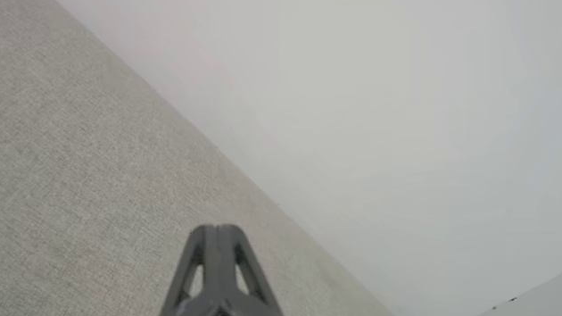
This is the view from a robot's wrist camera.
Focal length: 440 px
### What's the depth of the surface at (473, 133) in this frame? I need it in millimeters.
691 mm

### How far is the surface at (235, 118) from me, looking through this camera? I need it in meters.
0.666 m

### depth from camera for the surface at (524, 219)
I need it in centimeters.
77.8 cm

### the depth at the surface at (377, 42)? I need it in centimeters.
61.5 cm

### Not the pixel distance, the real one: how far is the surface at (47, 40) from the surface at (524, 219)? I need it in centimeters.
75.7 cm

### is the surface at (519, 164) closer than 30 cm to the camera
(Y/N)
N

